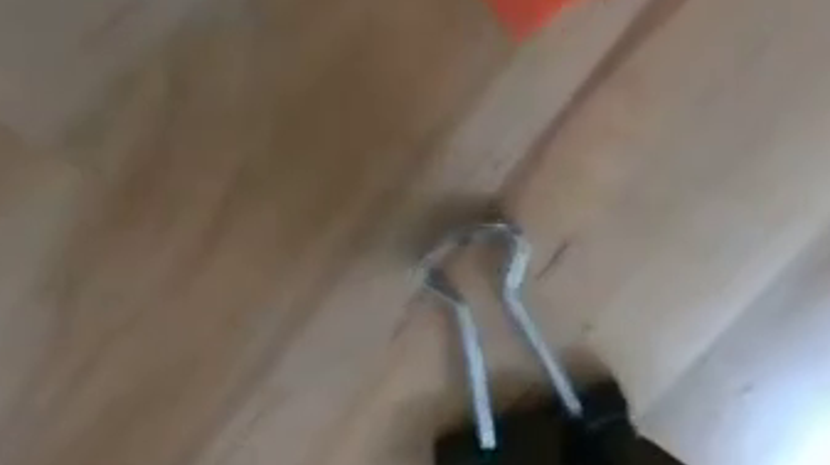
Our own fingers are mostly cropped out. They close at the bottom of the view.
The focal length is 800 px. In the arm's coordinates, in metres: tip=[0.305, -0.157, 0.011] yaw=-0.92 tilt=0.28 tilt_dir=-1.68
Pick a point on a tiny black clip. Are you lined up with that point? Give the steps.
Tiny black clip: pixel (503, 343)
Going straight down, the gripper lands at: (559, 386)
Error right in the picture ≈ -0.008 m
Error up in the picture ≈ 0.009 m
Picture right, in the arm's axes = (cos(yaw), sin(yaw)) = (cos(-0.92), sin(-0.92)) = (0.606, -0.796)
Picture up, in the arm's axes = (-sin(yaw), cos(yaw)) = (0.796, 0.606)
Move = error right × picture right + error up × picture up = -0.008 × (0.606, -0.796) + 0.009 × (0.796, 0.606) = (0.002, 0.012) m
Goal = tip + move = (0.305, -0.157) + (0.002, 0.012) = (0.307, -0.145) m
Distance to move = √(0.002² + 0.012²) = 0.012 m
Lined up (within 0.02 m)? 0.012 < 0.02, so yes
